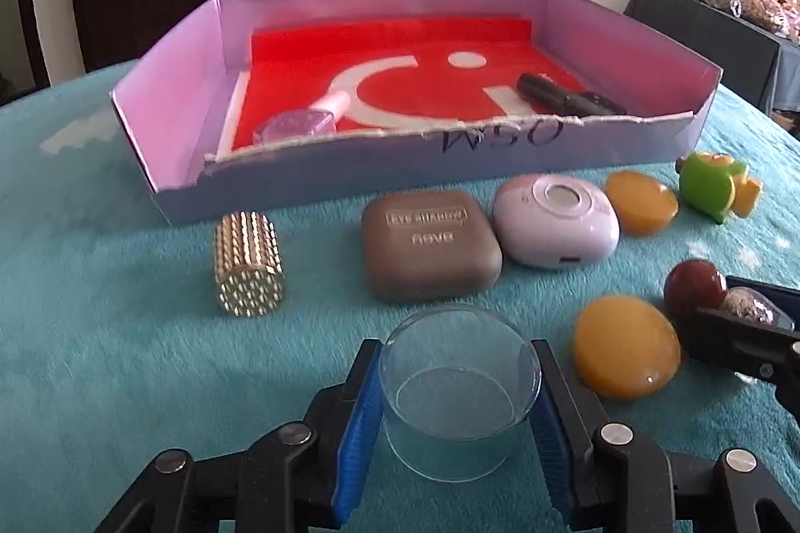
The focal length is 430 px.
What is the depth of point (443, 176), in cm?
19.3
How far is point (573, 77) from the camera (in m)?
0.32
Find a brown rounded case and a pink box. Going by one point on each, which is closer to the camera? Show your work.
Brown rounded case: at (430, 244), depth ≈ 14.6 cm
Pink box: at (173, 107), depth ≈ 18.1 cm
Compare the depths: 14.6 < 18.1
Answer: brown rounded case
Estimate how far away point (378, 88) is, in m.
0.28
